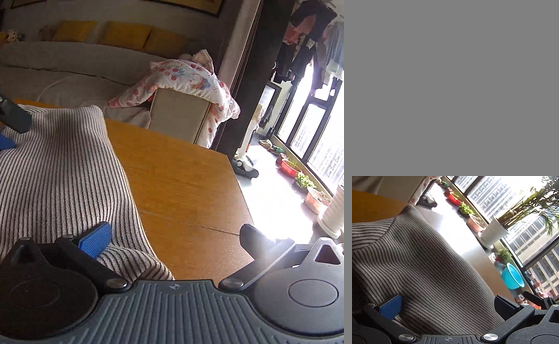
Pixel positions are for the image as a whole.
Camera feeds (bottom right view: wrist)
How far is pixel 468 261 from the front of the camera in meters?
0.35

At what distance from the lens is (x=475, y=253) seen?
0.40 metres

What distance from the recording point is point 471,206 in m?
2.66

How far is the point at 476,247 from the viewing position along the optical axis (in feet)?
1.43

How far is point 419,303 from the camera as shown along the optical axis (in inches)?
5.55

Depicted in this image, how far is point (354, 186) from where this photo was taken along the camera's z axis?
1.640 ft

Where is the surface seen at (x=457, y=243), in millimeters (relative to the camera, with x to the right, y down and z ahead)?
(7, -42, 370)

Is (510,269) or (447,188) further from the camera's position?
(447,188)

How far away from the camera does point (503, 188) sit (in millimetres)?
2328

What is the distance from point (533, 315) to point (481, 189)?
3.01 metres

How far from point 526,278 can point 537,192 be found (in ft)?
4.04

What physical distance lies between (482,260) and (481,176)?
2.87 meters

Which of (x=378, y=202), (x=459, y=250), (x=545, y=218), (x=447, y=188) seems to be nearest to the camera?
(x=378, y=202)

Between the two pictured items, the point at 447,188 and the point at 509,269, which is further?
the point at 447,188

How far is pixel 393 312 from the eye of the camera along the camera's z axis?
0.357ft

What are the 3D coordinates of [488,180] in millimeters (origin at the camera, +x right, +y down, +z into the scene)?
(686, -1579, 2516)

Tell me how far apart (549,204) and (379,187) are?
1.97m
